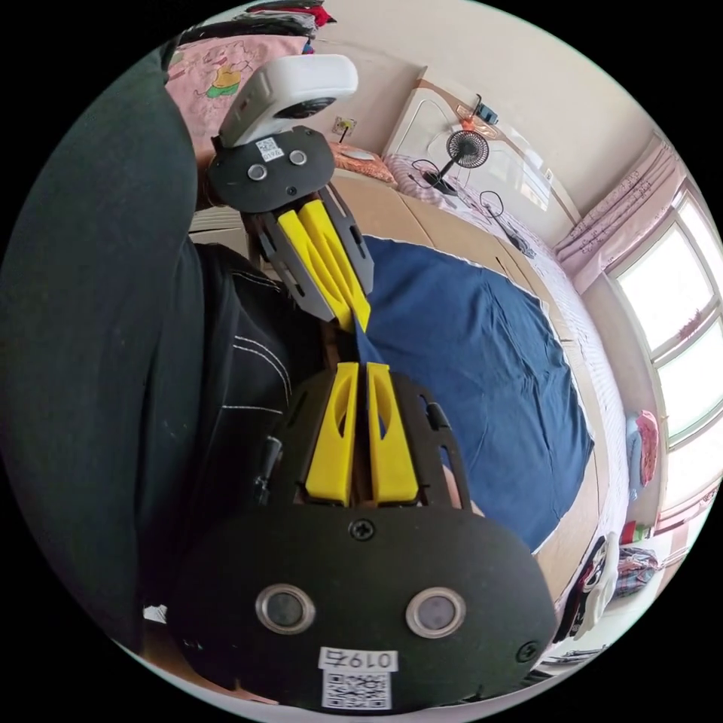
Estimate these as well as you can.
[INFO] farther from viewpoint the cardboard at pixel [422, 218] vs the spot at pixel [542, 461]: cardboard at pixel [422, 218]
[INFO] straight-line distance the spot at pixel [509, 355] to the cardboard at pixel [422, 218] (centimetres): 51.5
[INFO] depth reading for the spot at pixel [491, 529] (centimetres): 4.2
[INFO] distance the spot at pixel [491, 529] to the spot at pixel [491, 476] (centimetres): 33.6
[INFO] sensor-to-spot at pixel [509, 355] distance (centimetres): 42.8
